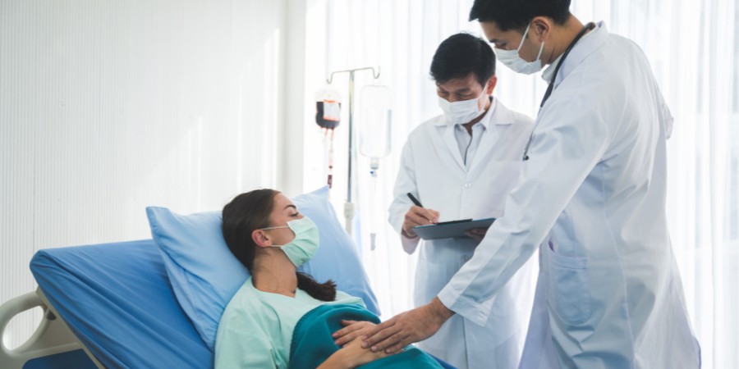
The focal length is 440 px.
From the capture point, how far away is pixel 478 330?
1484 mm

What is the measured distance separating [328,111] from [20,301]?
1.66 meters

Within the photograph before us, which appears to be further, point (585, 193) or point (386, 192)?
point (386, 192)

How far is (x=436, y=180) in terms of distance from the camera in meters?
1.65

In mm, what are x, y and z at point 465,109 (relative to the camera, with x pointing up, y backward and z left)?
(265, -1562, -340)

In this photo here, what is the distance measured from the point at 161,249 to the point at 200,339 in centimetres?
27

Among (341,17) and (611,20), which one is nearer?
(611,20)

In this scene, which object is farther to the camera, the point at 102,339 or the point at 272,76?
the point at 272,76

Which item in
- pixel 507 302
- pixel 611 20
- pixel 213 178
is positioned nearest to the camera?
pixel 507 302

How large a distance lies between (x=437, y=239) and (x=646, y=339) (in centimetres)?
68

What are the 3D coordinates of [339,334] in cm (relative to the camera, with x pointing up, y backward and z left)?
(-40, -117, 8)

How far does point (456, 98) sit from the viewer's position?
5.18ft

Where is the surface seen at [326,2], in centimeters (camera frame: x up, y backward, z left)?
(116, -283, 27)

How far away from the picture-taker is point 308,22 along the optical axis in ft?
9.07

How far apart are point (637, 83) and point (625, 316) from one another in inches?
21.4

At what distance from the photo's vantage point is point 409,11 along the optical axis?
244cm

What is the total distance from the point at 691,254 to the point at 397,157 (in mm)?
1421

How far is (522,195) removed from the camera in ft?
3.34

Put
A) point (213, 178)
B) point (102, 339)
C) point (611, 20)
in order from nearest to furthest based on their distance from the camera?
point (102, 339)
point (611, 20)
point (213, 178)

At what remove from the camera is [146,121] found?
2.08 m

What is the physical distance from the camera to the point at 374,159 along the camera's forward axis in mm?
2295

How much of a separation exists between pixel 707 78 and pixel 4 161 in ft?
8.46

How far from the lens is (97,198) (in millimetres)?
1926
